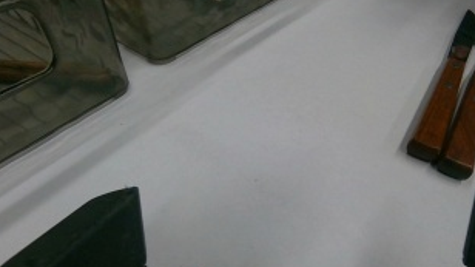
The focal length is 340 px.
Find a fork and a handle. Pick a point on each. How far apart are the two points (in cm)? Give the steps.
Fork: pixel (457, 159), depth ≈ 16.3 cm
Handle: pixel (423, 147), depth ≈ 16.9 cm
Difference across the image ≈ 1.5 cm
Depth difference = 16.9 - 16.3 = 0.6 cm
Distance = √(difference across the image² + depth difference²) = √(1.5² + 0.6²) = 1.6 cm
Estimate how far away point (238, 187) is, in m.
0.16
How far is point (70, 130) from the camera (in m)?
0.17
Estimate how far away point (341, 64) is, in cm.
22.9
